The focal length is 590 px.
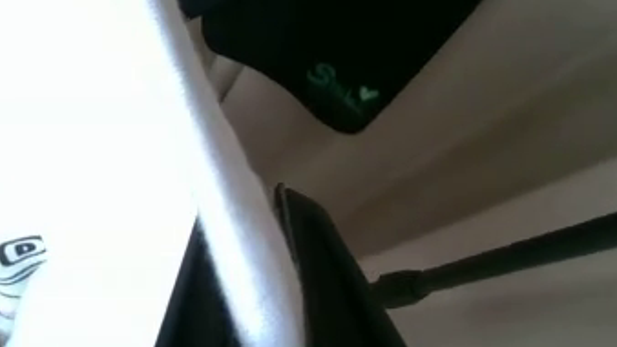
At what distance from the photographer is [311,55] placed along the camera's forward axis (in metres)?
0.753

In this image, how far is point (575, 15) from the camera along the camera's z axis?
57.9cm

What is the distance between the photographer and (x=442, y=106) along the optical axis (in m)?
0.766

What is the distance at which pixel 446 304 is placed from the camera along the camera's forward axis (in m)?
0.881

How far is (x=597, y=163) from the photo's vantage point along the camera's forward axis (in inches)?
24.20

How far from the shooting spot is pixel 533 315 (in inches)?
29.76

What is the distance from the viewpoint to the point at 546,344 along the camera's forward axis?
75.5 cm

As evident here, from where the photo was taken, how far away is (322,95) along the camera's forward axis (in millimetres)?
759
